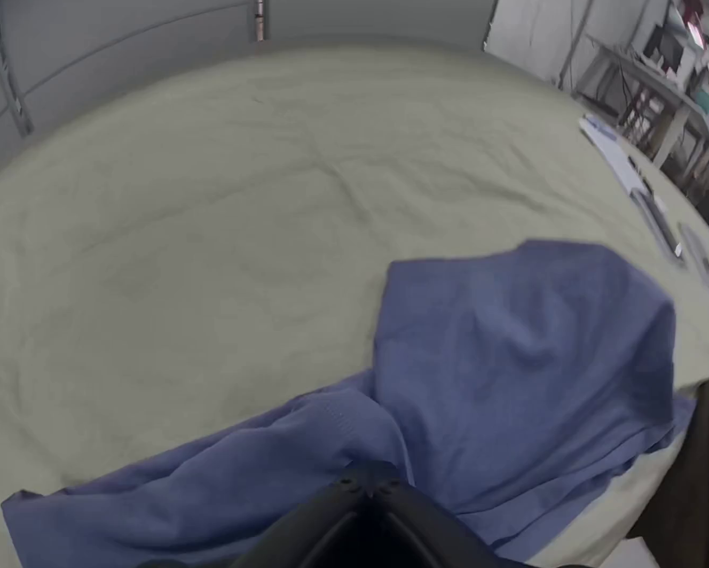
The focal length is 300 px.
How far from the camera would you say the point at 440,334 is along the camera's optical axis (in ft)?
0.53

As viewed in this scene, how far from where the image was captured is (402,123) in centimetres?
30.9

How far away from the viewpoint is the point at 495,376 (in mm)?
151

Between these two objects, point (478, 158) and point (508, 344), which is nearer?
point (508, 344)

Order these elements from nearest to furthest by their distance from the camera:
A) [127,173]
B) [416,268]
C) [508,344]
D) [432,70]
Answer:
[508,344] < [416,268] < [127,173] < [432,70]

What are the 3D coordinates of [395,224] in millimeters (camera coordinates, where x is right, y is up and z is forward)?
(29, 43, 213)

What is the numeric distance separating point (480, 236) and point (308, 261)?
0.13 m

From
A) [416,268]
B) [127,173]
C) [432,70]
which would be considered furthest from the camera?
[432,70]

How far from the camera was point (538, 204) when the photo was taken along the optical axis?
25.9cm

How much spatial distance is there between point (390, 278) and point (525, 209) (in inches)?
6.50

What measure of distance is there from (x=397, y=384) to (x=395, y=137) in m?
0.25

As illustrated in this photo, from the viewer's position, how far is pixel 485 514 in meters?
0.11

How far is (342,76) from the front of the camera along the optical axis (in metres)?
0.40

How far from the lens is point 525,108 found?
1.455 ft

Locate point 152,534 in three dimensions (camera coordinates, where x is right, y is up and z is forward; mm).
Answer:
(-96, -107, 85)

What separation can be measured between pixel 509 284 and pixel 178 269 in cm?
21.8

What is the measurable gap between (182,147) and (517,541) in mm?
411

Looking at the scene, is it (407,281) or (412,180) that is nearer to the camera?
(407,281)

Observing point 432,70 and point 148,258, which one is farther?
point 432,70

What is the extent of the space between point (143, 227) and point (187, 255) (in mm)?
57

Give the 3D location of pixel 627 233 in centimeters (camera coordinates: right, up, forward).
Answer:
(32.8, 7.8, 26.9)

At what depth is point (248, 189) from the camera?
0.22 meters

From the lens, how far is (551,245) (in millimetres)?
217
